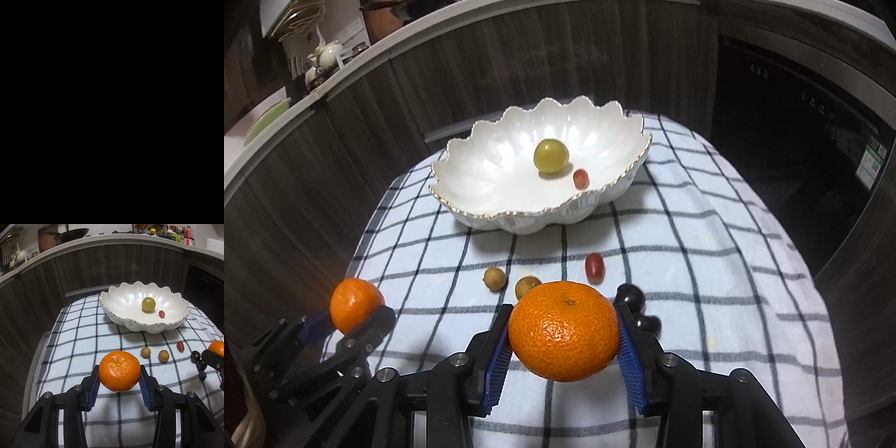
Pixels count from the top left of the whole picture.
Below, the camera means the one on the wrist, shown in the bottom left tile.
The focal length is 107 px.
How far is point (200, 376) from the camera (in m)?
0.173
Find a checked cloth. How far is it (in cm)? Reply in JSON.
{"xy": [79, 333], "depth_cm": 29.2}
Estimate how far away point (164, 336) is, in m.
0.272
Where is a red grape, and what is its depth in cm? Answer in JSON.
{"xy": [161, 313], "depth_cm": 30.9}
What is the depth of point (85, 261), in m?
0.537
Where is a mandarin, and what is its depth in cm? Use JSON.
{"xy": [119, 370], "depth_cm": 9.1}
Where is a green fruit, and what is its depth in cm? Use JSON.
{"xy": [148, 304], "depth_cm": 31.2}
